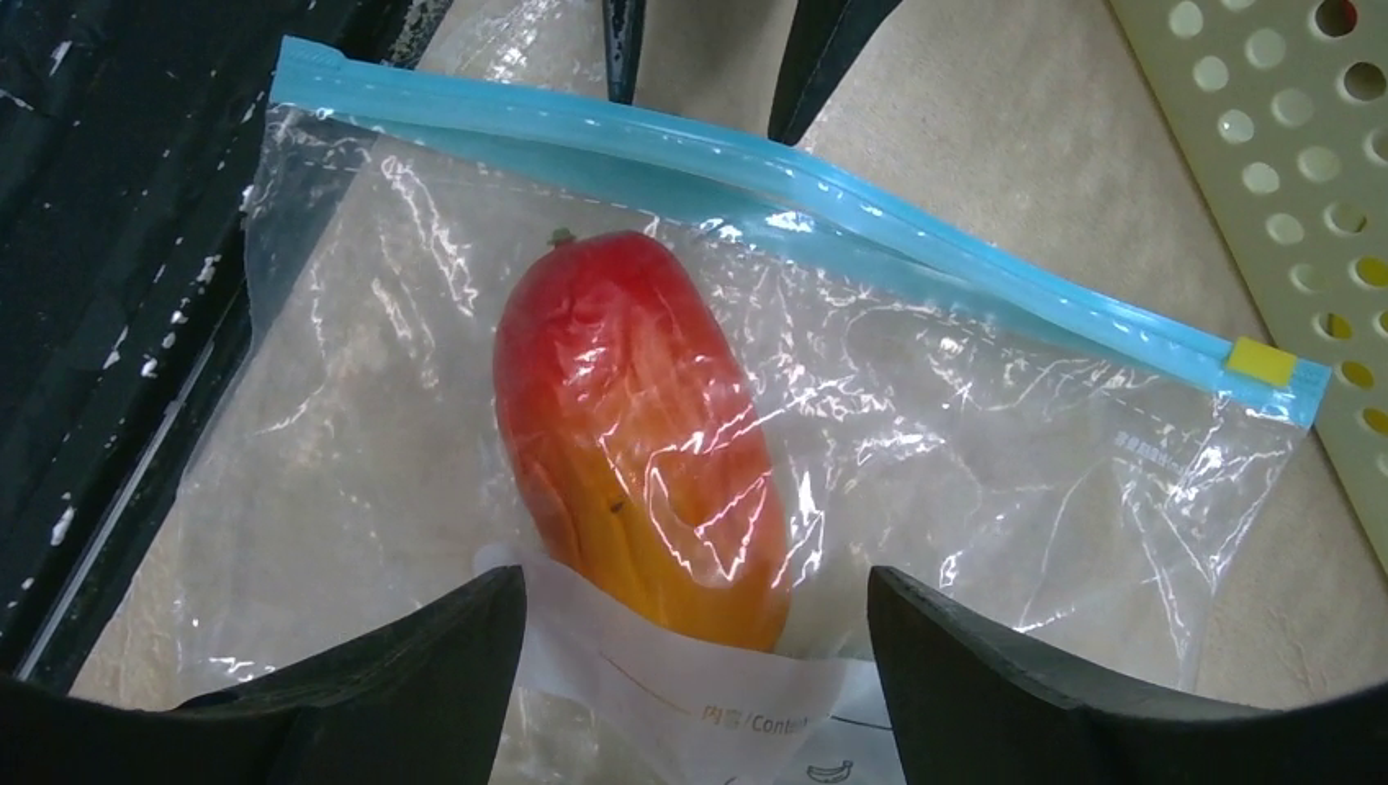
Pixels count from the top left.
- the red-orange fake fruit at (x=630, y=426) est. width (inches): 2
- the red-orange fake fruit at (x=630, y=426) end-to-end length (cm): 8
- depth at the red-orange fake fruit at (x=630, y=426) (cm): 14
